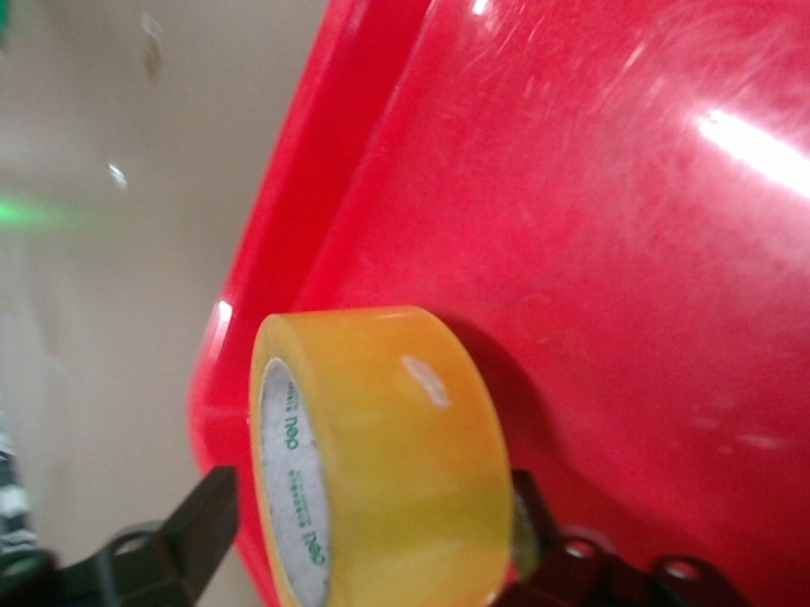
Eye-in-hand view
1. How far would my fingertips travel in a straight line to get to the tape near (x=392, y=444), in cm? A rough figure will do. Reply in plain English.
Measured at the fingertips, my distance to the tape near (x=392, y=444) is 5 centimeters.
